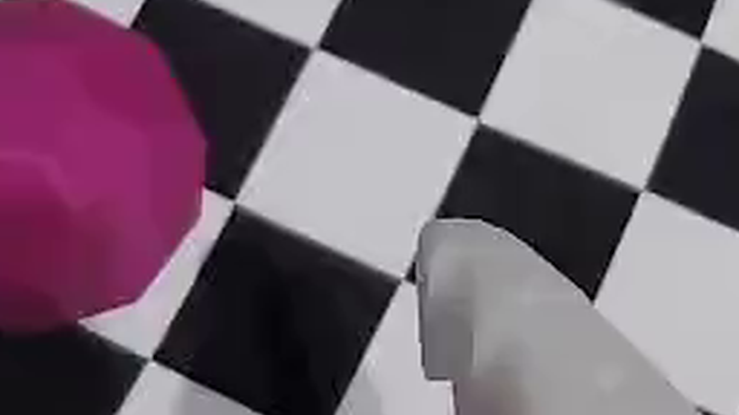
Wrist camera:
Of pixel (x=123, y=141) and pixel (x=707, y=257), pixel (x=707, y=257) is lower.
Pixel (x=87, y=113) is 3.0 centimetres above the table.
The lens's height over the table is 16.5 centimetres.
